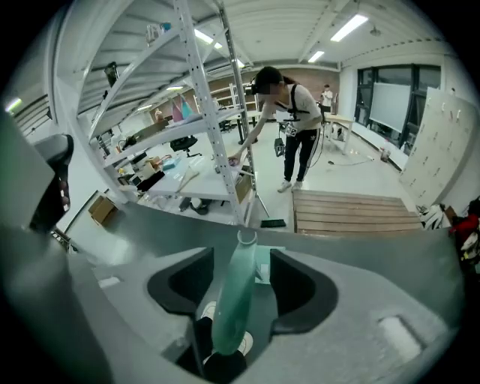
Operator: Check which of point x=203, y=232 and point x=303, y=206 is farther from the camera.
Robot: The farther one is point x=303, y=206.
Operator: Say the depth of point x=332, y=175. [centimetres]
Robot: The camera is 152.0 centimetres from point x=332, y=175.
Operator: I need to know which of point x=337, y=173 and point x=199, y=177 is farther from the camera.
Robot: Point x=337, y=173 is more distant.
